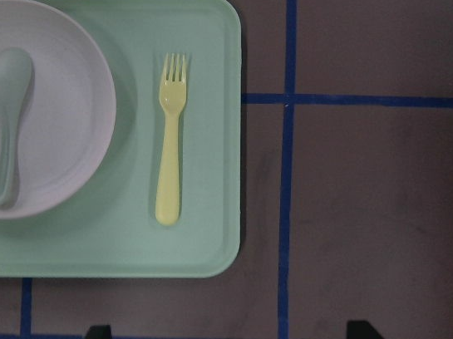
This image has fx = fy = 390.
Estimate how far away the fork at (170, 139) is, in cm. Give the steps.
True span: about 16.1 cm
Opposite edges: (168, 225), (173, 54)
Apparent span = sqrt((173 - 168)^2 + (225 - 54)^2) = 171 px
Depth = focal length * true span / apparent span = 390 * 16.1 / 171 = 36.7 cm
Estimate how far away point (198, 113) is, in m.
0.362
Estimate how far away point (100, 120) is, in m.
0.359
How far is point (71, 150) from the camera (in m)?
0.362
